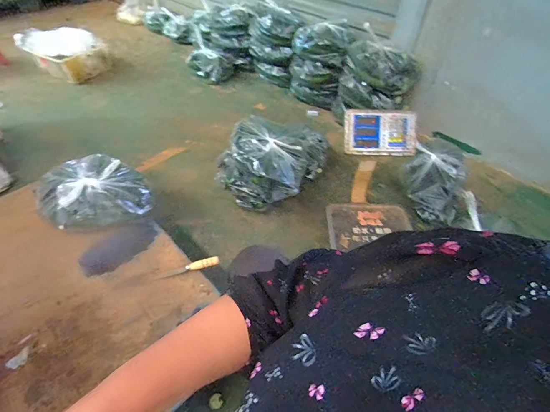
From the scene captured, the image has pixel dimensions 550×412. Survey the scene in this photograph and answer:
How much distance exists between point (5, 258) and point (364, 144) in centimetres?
124.2

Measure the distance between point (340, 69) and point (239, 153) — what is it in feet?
2.78

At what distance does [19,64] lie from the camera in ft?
6.65

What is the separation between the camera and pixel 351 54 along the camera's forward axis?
4.767ft

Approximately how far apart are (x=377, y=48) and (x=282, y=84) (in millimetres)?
699

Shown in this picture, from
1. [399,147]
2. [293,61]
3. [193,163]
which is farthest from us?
[293,61]

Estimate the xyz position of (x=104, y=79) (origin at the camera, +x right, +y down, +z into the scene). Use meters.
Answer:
(-1.141, -0.853, 1.999)

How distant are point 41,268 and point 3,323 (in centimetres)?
18.0

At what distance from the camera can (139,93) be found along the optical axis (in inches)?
80.05

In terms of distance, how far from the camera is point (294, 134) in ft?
3.99

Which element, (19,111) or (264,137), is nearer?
(264,137)

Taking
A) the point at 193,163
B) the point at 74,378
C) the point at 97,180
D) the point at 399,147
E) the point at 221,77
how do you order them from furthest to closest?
the point at 221,77 → the point at 193,163 → the point at 399,147 → the point at 97,180 → the point at 74,378

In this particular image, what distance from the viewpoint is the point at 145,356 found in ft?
0.90

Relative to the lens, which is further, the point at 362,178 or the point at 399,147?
the point at 362,178

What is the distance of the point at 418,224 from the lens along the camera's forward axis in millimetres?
1232

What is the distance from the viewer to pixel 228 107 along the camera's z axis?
1.94m

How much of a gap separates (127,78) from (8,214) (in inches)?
53.27

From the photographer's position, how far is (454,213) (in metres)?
1.17

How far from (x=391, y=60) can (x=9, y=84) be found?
231.5 centimetres

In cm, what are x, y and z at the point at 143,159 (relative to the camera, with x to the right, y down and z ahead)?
(-67.6, -23.9, 152.9)

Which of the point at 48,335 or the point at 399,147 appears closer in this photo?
the point at 48,335

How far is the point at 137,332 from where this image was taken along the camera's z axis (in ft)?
2.51

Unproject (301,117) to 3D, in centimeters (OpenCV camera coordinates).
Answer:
(16.1, -54.7, 183.7)
